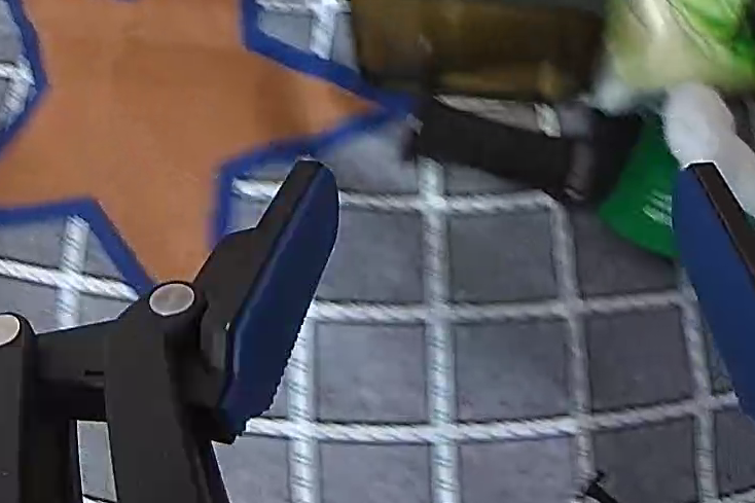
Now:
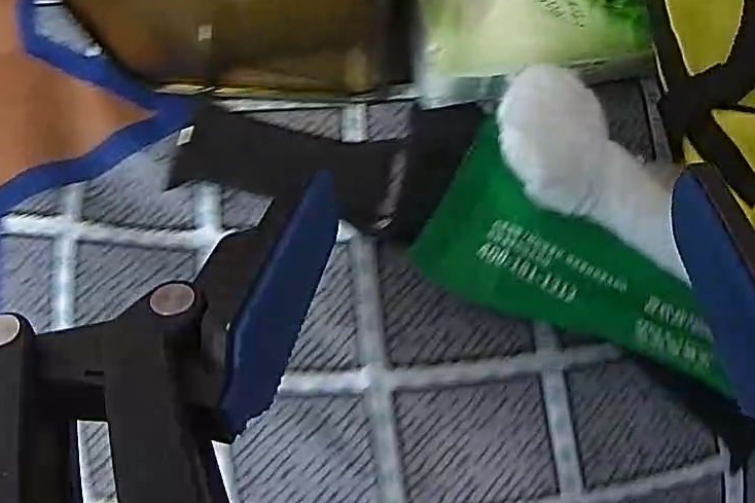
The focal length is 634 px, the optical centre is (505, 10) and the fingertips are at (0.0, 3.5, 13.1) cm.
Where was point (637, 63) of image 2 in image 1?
[751, 87]
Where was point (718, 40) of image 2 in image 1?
out of view
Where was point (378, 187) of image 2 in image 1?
[563, 169]
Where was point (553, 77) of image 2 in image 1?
[702, 93]
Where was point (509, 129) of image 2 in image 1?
[673, 129]
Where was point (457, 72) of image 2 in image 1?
[635, 86]
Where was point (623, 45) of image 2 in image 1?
[743, 75]
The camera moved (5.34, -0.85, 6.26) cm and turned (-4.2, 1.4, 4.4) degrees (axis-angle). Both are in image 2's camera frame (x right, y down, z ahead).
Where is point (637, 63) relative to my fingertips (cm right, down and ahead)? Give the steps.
In image 1: (751, 87)
Lens distortion: too large to triangulate
Depth ≈ 17.5 cm
Right of the camera = (x - centre x) × depth / focal length = (637 - 505) × 17.5 / 634 = 3.6 cm
Down from the camera = (y - centre y) × depth / focal length = (63 - 10) × 17.5 / 634 = 1.5 cm
Offset = (right, down, depth) - fingertips = (3.6, 1.5, 17.5) - (0.0, 3.5, 13.1) = (3.6, -2.0, 4.4) cm
Between the fingers? no
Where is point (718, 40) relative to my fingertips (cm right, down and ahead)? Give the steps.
In image 1: out of view, so can't triangulate
Depth ≈ 16.0 cm
Right of the camera ≈ 5.6 cm
Down from the camera ≈ 0.8 cm
Offset = (right, down, depth) - fingertips = (5.6, 0.8, 16.0) - (0.0, 3.5, 13.1) = (5.6, -2.7, 2.9) cm
Between the fingers? no
